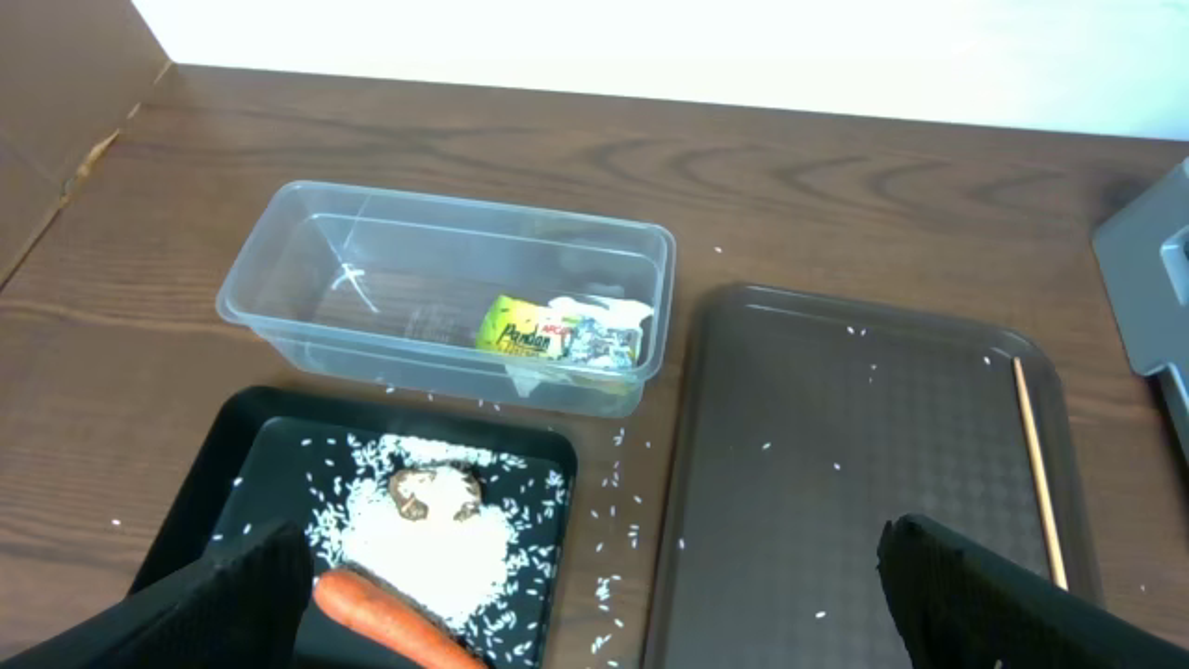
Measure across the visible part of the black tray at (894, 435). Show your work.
Physical size ≈ 31.1 cm
Opposite edges: (673, 477), (1076, 477)
Size in the image = 1076 - 673 = 403 px
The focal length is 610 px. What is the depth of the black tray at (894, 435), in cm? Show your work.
Depth = focal length × physical size / size in the image = 610 × 31.1 / 403 = 47.1 cm
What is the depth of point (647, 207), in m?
0.598
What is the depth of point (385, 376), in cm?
48.5
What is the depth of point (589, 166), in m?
0.625
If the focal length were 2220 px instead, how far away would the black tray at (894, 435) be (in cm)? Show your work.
Depth = focal length × physical size / size in the image = 2220 × 31.1 / 403 = 171.3 cm
